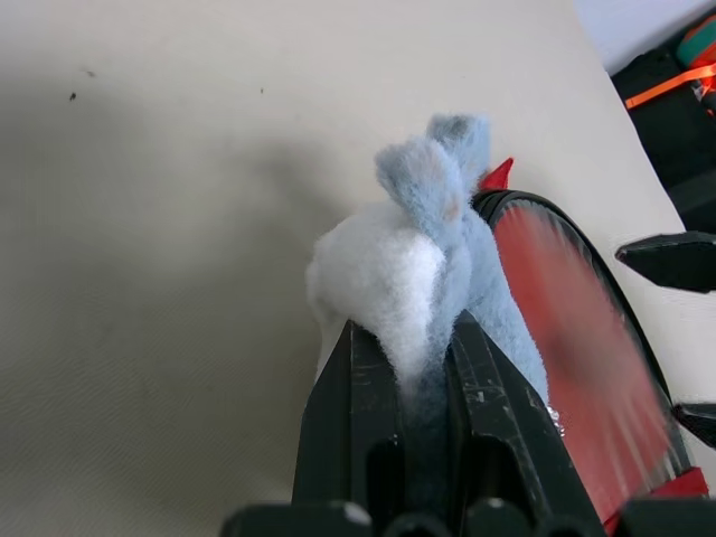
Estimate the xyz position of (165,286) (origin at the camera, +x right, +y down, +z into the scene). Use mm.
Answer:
(-52, 4, 117)

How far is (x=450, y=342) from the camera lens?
0.236 ft

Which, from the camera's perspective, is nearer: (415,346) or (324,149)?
(415,346)

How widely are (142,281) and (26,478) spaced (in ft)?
0.159

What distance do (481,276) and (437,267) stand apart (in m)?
0.019

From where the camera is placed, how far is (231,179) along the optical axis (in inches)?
5.70

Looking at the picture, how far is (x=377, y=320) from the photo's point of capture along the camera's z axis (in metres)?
0.072

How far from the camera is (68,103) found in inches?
4.75

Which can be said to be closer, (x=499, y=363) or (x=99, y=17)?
(x=499, y=363)

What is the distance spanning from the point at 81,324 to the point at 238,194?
62 mm

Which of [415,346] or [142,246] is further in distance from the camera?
[142,246]

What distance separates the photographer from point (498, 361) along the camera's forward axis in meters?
0.068

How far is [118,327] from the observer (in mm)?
107

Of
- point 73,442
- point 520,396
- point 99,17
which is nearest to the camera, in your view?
point 520,396

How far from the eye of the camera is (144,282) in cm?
11.5

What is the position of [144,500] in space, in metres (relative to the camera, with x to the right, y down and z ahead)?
(-0.048, 0.051, 0.097)

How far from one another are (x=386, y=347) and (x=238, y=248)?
0.079m

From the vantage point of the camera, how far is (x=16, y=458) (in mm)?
88

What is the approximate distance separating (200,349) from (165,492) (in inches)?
1.35

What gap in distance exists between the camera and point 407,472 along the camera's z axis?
6.8cm

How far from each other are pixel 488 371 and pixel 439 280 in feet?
0.054

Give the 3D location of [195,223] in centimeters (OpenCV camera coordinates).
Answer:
(-4.9, -1.5, 13.0)

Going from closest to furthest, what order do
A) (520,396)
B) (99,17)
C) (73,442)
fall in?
(520,396), (73,442), (99,17)
